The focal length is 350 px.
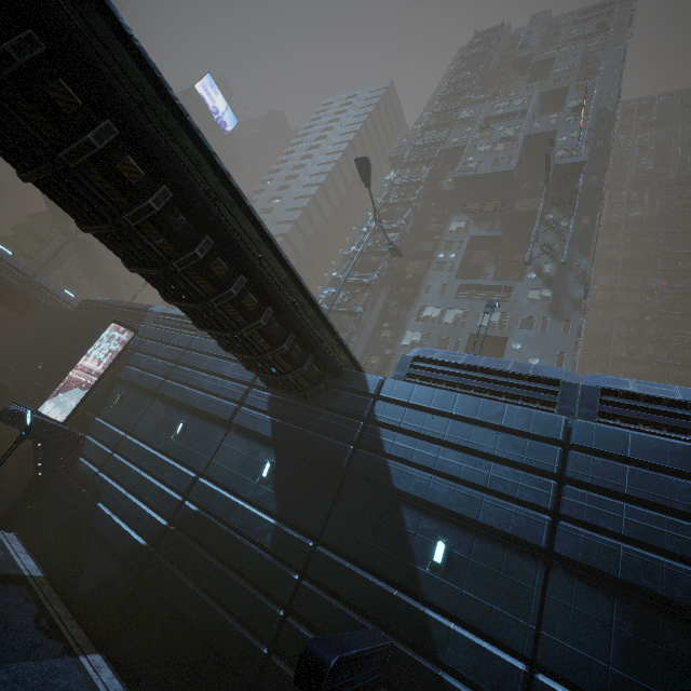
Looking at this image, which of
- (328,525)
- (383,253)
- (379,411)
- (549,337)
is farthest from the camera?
(383,253)

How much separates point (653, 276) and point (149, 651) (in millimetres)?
68922

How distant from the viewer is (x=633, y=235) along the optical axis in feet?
186

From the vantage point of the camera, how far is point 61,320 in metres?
28.6

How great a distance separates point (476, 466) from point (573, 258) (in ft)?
89.2

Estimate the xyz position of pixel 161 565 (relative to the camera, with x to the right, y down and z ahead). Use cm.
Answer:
(-654, 780, 1227)

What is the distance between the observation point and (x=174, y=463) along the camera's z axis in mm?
14789

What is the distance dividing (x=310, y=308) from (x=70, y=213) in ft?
21.0

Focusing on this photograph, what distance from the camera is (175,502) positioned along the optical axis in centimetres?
1356

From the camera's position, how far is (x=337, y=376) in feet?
45.1

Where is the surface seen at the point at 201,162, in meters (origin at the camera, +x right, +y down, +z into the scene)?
(-3.17, -4.03, 7.60)

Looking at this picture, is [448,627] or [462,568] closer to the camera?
[448,627]

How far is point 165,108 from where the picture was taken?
670 cm

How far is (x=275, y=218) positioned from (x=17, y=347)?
36643 millimetres

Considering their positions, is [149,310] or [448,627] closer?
[448,627]

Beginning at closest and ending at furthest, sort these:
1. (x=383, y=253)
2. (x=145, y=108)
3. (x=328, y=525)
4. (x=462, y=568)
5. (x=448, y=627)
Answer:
1. (x=145, y=108)
2. (x=448, y=627)
3. (x=462, y=568)
4. (x=328, y=525)
5. (x=383, y=253)

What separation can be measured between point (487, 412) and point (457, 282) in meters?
24.4

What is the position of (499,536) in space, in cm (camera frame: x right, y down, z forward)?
(405, 502, 910)

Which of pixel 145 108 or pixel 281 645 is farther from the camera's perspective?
pixel 281 645

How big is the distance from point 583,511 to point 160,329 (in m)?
22.2

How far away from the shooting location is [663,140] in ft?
215

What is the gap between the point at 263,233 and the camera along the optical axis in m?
8.85

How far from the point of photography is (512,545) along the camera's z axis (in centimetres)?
888
